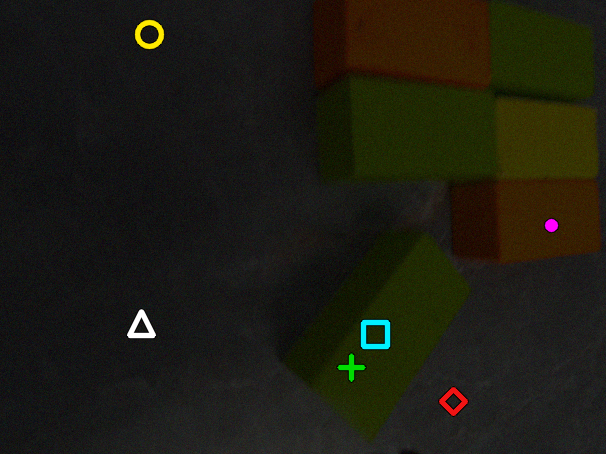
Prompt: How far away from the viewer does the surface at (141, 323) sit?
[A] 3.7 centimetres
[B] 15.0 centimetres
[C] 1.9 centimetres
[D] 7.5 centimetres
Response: [B]

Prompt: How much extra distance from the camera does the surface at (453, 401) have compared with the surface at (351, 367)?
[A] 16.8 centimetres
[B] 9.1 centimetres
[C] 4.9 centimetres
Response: [C]

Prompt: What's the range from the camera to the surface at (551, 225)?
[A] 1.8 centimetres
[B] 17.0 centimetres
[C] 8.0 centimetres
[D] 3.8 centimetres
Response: [B]

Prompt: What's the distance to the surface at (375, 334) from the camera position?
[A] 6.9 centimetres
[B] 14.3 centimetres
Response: [B]

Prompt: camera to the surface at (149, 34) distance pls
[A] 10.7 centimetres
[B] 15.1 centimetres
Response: [B]

